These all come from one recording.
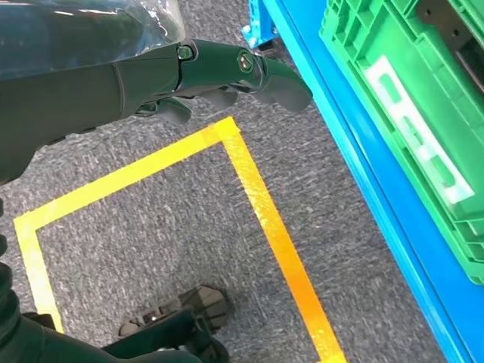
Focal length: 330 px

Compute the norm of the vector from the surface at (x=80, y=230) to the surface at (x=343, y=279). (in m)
0.457 m

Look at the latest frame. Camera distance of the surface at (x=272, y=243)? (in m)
0.542 m

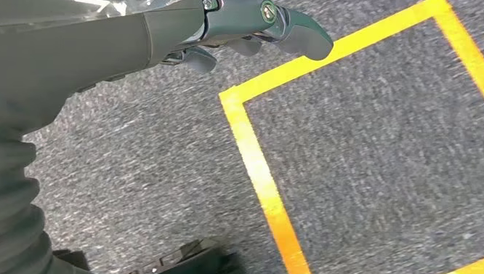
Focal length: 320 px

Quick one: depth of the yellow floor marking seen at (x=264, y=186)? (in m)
0.554 m

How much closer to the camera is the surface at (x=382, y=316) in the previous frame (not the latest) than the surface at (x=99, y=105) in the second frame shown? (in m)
0.120 m

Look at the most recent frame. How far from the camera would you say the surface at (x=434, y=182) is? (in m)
0.501 m

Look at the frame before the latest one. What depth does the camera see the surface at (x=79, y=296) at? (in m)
0.550 m

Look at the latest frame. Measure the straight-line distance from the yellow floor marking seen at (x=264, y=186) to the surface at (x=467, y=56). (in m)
0.413 m

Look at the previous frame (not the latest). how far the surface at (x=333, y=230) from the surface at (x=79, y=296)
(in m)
0.448 m

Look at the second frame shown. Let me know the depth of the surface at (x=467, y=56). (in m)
0.525 m

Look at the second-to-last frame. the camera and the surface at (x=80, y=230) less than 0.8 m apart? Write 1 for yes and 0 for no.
1

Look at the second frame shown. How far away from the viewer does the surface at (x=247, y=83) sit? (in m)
0.582 m

